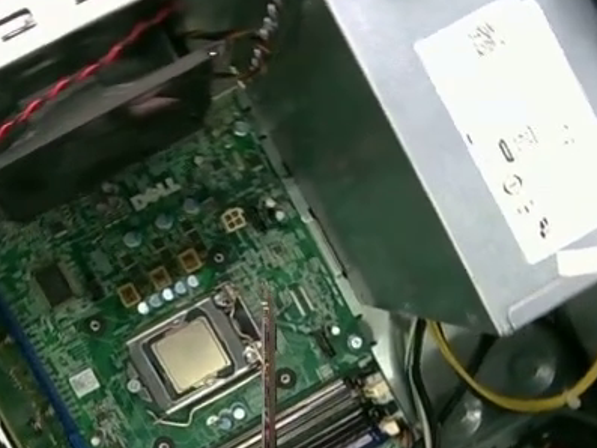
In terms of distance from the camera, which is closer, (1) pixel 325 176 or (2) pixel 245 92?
(1) pixel 325 176

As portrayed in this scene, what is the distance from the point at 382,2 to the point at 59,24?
0.098 meters

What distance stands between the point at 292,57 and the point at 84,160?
9.1 centimetres

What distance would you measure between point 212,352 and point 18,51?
0.632ft

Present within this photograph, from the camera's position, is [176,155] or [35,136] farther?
[176,155]

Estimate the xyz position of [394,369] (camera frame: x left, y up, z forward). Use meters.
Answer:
(-0.054, -0.083, 0.340)

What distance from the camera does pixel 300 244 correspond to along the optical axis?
32.8 centimetres

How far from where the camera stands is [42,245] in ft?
0.987

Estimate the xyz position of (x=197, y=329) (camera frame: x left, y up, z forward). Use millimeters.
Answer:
(53, -56, 307)

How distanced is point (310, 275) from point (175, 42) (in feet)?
0.568

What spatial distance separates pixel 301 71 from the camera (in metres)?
0.242

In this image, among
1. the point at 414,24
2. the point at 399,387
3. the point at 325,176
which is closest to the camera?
the point at 414,24

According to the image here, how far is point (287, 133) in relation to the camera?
0.305 meters

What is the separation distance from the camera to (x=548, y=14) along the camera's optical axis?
20.3cm

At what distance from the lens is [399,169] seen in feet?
0.668

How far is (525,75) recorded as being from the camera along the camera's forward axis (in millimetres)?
201

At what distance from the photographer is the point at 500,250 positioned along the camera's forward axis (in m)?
0.195
